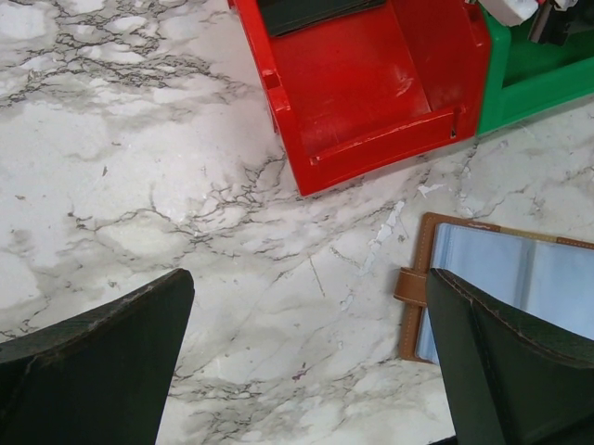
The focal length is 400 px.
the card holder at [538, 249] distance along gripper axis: 0.087 m
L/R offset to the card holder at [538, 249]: 0.155 m to the right
